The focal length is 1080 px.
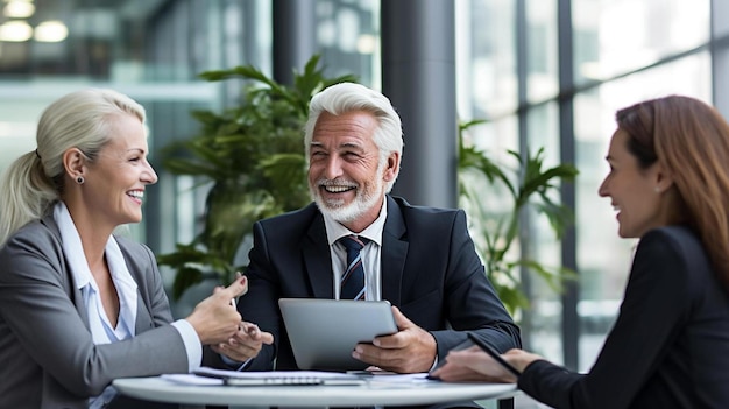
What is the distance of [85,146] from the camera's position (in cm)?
257

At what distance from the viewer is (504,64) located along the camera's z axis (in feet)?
31.9

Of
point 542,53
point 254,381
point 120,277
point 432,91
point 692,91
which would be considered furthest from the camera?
point 542,53

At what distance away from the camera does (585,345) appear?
8.51m

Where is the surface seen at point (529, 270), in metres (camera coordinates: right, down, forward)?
(1.44, 0.58, 9.40)

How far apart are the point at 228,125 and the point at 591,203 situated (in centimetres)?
314

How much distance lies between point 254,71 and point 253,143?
1.43ft

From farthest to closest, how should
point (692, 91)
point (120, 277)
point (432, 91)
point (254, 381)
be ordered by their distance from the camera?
point (692, 91), point (432, 91), point (120, 277), point (254, 381)

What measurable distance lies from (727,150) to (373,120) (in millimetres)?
1169

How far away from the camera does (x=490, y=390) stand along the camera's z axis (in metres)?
2.11

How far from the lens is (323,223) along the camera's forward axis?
3037mm

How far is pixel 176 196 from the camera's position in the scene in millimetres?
9273

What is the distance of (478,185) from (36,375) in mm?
6973

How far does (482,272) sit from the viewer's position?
304 cm

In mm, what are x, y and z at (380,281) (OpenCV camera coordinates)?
(43, 210, 2943)

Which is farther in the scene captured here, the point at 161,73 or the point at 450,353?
the point at 161,73

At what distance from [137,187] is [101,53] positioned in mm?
7096

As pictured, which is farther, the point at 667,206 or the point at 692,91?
the point at 692,91

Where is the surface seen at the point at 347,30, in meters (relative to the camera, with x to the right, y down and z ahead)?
(-0.16, -1.60, 9.94)

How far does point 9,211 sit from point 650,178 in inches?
57.7

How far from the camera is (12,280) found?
2.36 m

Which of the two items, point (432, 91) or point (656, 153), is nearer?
point (656, 153)

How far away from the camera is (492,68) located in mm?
9852
